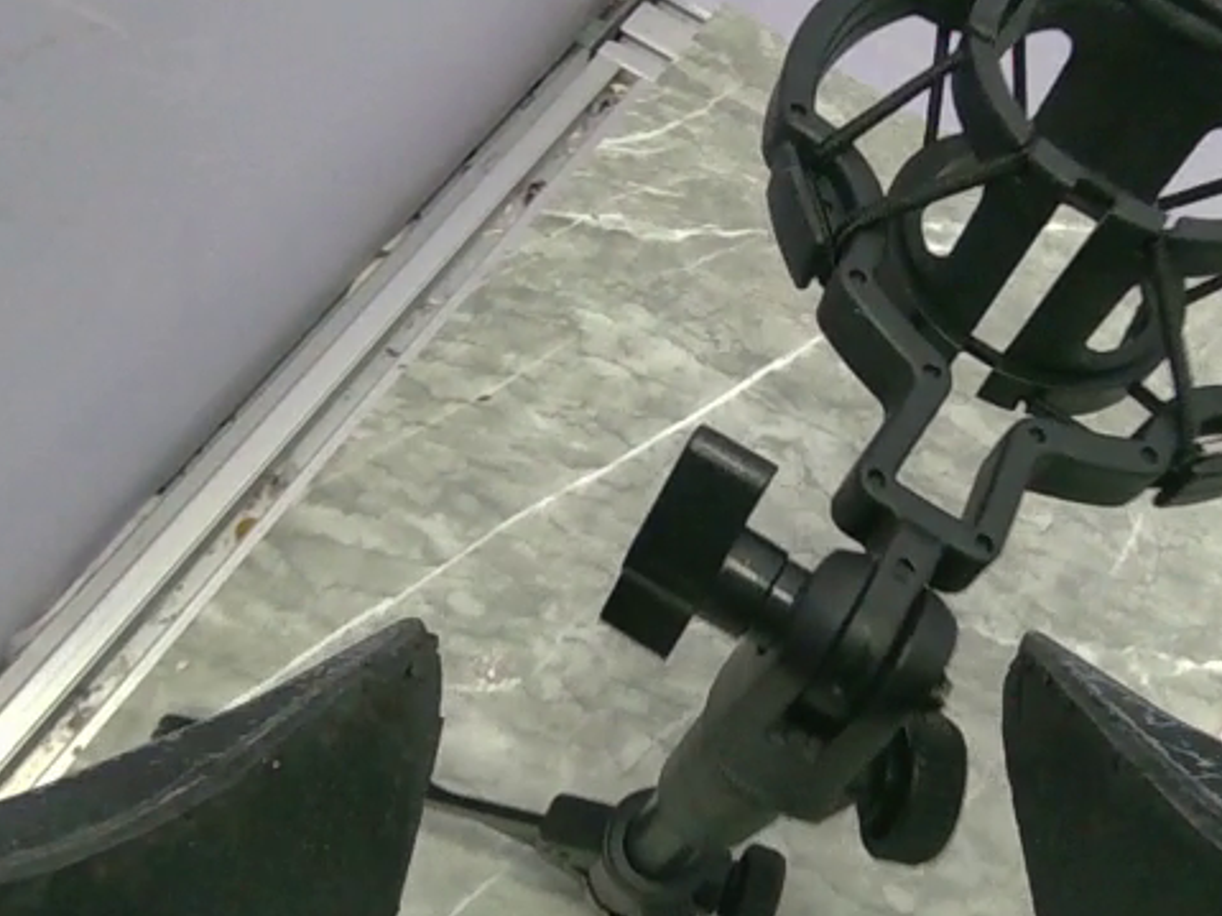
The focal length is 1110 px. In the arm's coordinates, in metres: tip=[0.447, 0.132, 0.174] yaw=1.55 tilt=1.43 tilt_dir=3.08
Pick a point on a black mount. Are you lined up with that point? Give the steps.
Black mount: pixel (1187, 85)
Where the gripper would land if lowered vertically: (584, 867)
Gap right in the picture ≈ 0.055 m
Gap up in the picture ≈ 0.077 m
Picture right, in the arm's axes = (cos(yaw), sin(yaw)) = (cos(1.55), sin(1.55)) = (0.021, 1.000)
Picture up, in the arm's axes = (-sin(yaw), cos(yaw)) = (-1.000, 0.021)
Move = gap right × picture right + gap up × picture up = 0.055 × (0.021, 1.000) + 0.077 × (-1.000, 0.021) = (-0.076, 0.057) m
New position = tip + move = (0.447, 0.132) + (-0.076, 0.057) = (0.371, 0.189) m
Length of the move = √((-0.076)² + 0.057²) = 0.095 m
Lined up (within 0.02 m)? 0.095 ≥ 0.02, so no
